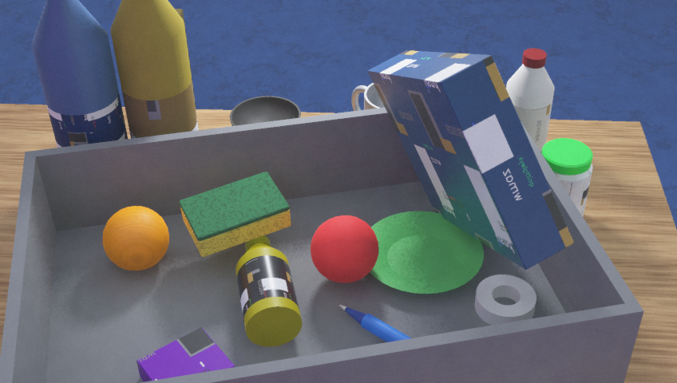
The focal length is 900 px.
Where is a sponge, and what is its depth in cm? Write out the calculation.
Pixel: (235, 213)
Edge pixels: (188, 229), (281, 196)
Span in the image = √((281 - 188)² + (229 - 196)²) = 99 px
Physical span ≈ 11.5 cm
Distance = focal length × physical span / span in the image = 900 × 11.5 / 99 = 104.5 cm
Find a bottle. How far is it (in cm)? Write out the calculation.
Pixel: (267, 294)
Edge pixels: (240, 297), (293, 285)
Span in the image = √((293 - 240)² + (297 - 285)²) = 54 px
Physical span ≈ 5.9 cm
Distance = focal length × physical span / span in the image = 900 × 5.9 / 54 = 98.3 cm
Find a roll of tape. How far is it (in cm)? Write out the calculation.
Pixel: (505, 290)
Edge pixels: (475, 303), (535, 293)
Span in the image = √((535 - 475)² + (303 - 293)²) = 61 px
Physical span ≈ 7.0 cm
Distance = focal length × physical span / span in the image = 900 × 7.0 / 61 = 103.3 cm
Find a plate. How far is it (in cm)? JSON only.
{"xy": [425, 253], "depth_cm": 109.6}
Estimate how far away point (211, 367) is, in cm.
92.9
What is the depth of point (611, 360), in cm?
89.8
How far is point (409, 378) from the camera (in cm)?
85.2
